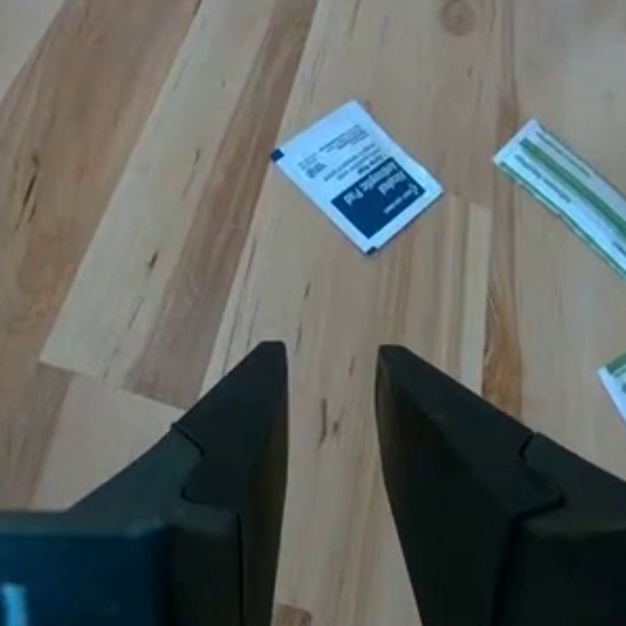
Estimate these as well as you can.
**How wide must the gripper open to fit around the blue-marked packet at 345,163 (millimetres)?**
Approx. 51 millimetres.

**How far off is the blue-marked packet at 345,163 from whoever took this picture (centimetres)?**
Approx. 24.8 centimetres.

